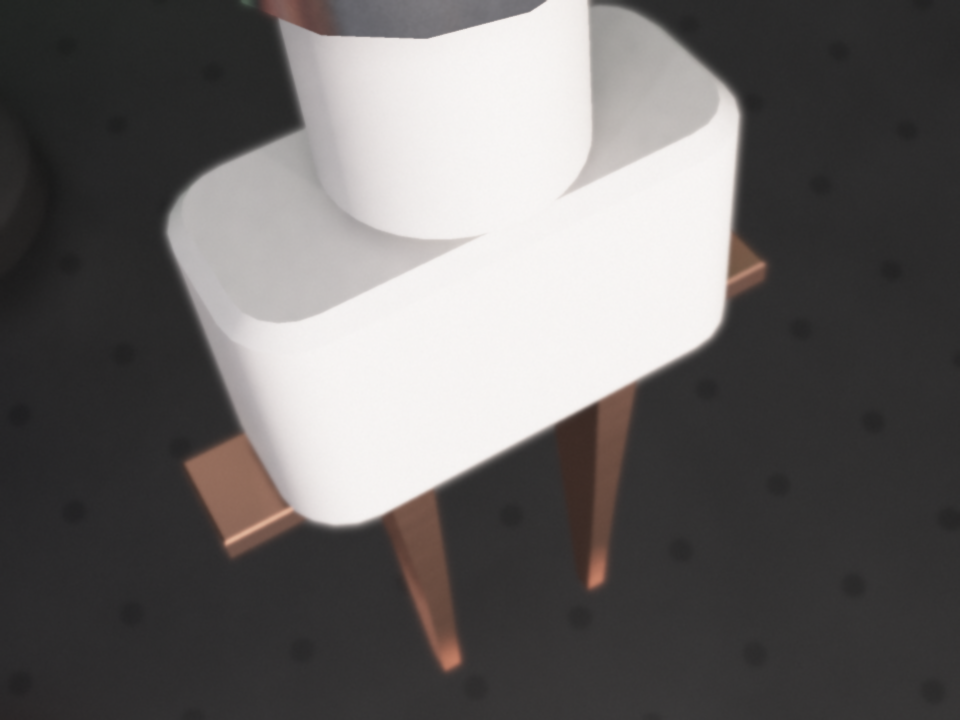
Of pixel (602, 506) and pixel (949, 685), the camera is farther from pixel (949, 685).
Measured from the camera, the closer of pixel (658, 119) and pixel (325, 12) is pixel (325, 12).
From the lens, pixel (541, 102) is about 8 inches away.
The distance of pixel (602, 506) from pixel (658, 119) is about 5 inches.
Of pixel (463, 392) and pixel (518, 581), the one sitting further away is pixel (518, 581).
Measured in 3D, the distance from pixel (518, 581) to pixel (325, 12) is 15 inches.
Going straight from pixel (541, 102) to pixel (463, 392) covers 2 inches.
